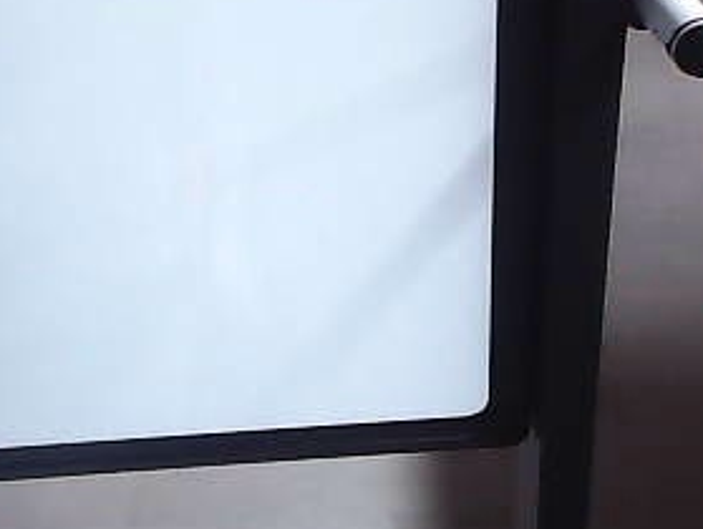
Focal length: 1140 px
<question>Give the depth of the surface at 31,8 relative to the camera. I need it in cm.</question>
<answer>about 35.4 centimetres</answer>
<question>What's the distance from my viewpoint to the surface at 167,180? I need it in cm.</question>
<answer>about 39.1 centimetres</answer>
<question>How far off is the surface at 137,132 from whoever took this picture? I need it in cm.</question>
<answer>about 38.0 centimetres</answer>
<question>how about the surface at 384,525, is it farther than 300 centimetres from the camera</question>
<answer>no</answer>
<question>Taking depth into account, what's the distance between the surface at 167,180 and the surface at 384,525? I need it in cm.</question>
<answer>about 100.3 centimetres</answer>
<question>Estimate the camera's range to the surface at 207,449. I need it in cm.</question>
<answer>about 45.5 centimetres</answer>
